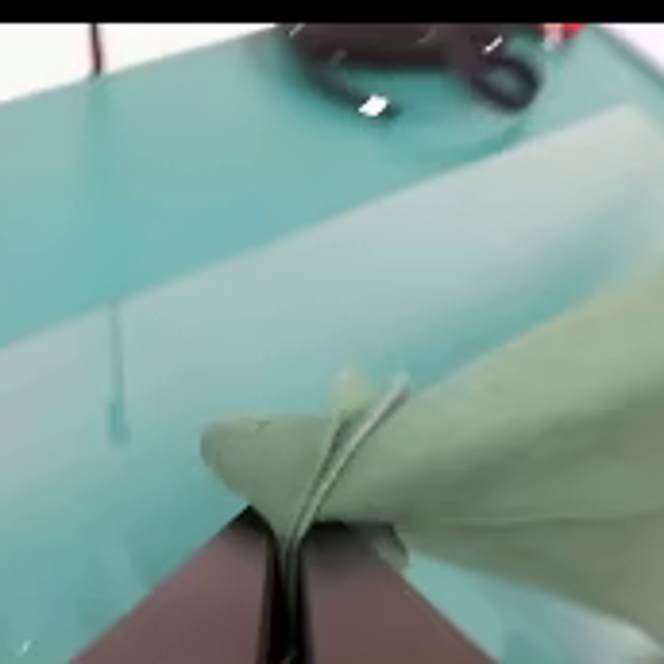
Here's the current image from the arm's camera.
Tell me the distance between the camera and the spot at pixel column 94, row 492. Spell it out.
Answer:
Twenty-eight inches
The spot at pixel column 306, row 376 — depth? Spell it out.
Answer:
Thirty-two inches
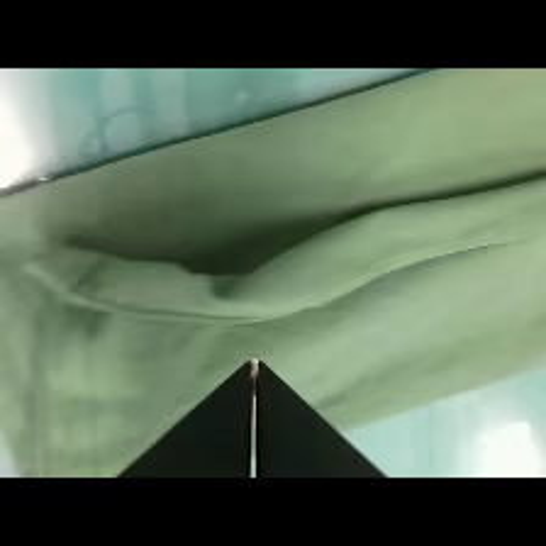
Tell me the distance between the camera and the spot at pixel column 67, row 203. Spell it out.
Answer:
Eleven inches
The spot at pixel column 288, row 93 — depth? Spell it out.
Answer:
Twelve inches
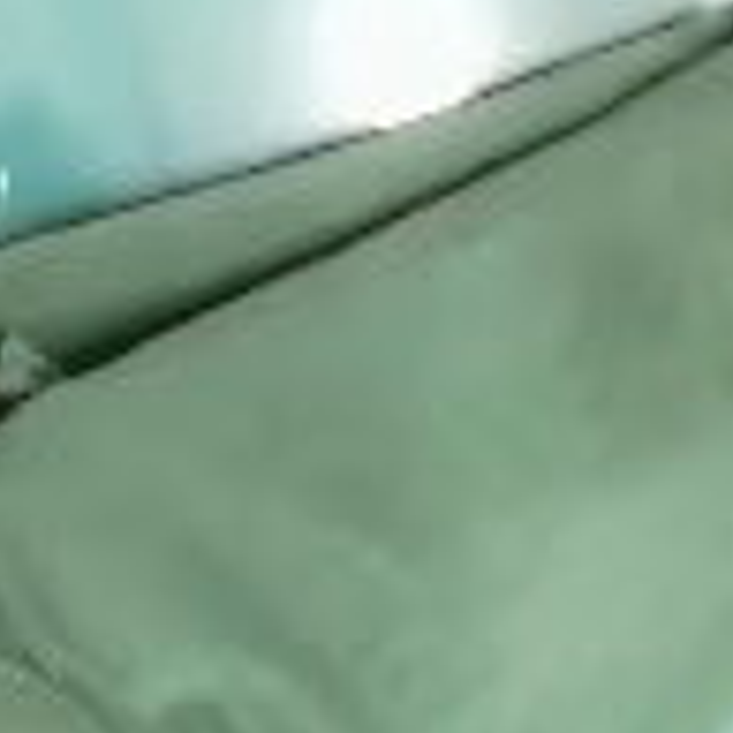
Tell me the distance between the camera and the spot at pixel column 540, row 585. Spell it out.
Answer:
Twenty inches
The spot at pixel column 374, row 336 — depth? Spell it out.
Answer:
Nineteen inches
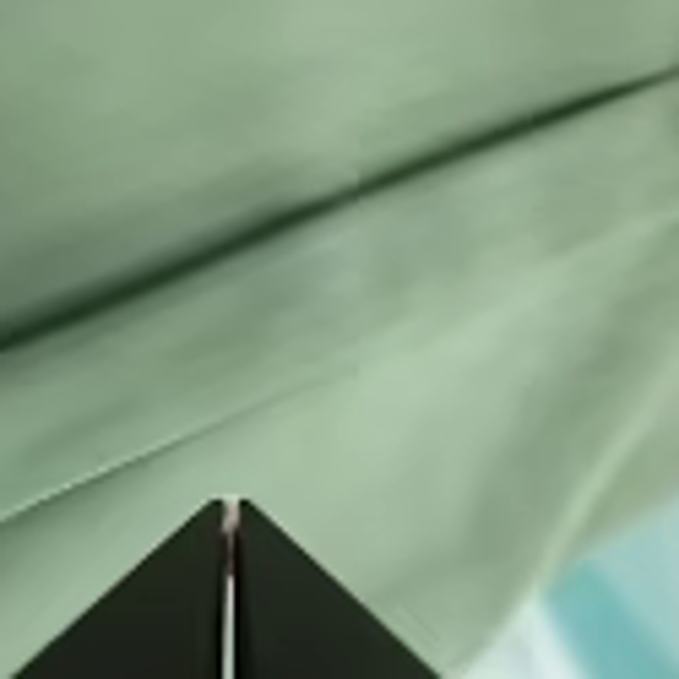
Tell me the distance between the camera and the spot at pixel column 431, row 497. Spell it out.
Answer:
Thirteen inches
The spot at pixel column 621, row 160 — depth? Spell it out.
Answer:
Fourteen inches
